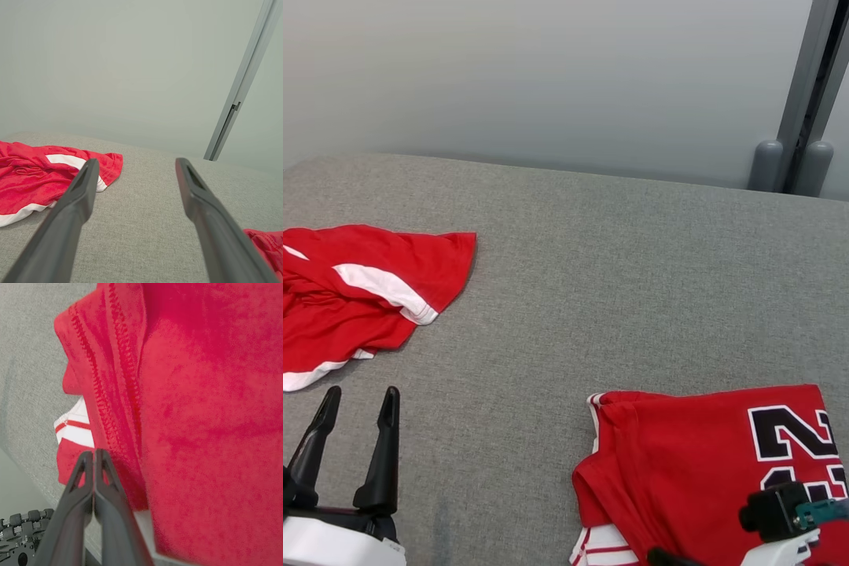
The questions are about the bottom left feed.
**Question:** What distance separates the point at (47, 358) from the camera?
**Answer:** 18.5 centimetres

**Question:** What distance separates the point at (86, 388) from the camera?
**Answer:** 11.3 centimetres

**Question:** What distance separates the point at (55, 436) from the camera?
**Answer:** 16.3 centimetres

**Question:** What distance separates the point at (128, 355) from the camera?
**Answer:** 10.5 centimetres

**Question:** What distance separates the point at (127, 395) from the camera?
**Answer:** 10.5 centimetres

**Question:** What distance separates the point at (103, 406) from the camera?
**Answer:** 10.8 centimetres

